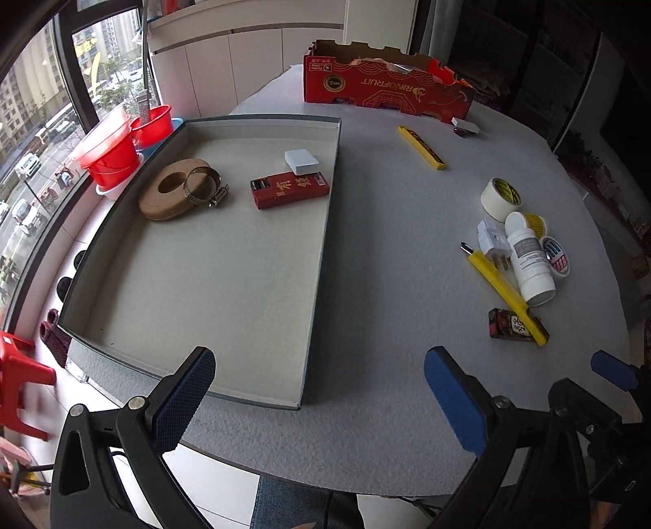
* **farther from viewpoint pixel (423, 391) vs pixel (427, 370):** Pixel (423, 391).
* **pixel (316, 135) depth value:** 26.7 centimeters.
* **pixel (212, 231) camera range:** 20.0 centimeters.
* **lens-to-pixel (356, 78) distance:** 29.8 centimeters.
